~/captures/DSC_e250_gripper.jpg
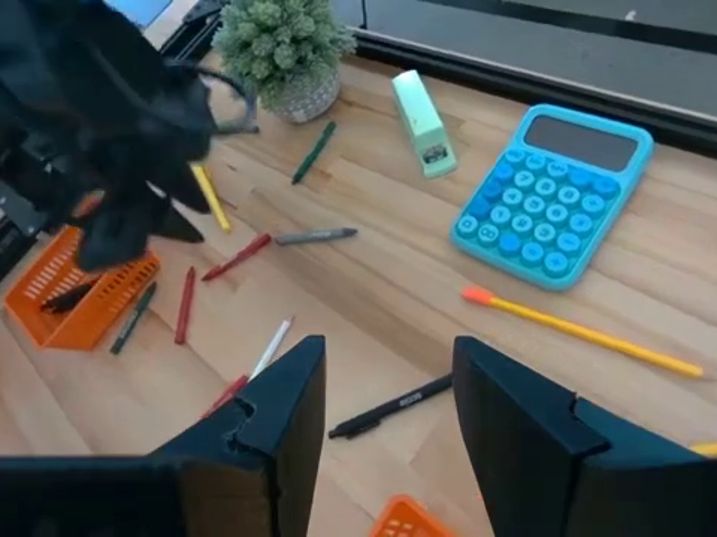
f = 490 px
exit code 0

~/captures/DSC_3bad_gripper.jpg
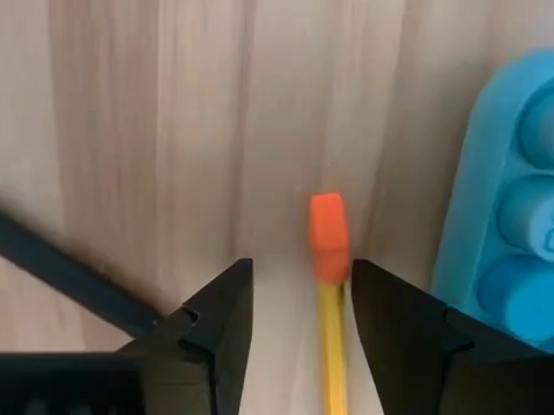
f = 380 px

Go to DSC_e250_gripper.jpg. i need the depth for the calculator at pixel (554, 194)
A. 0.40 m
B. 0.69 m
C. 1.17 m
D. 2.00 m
A.
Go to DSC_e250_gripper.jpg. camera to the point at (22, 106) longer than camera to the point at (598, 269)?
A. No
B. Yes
A.
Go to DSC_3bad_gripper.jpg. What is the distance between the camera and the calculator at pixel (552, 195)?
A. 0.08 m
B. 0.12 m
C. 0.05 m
A.
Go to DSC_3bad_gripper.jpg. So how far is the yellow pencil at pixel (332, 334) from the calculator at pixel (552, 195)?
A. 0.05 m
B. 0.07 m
B.
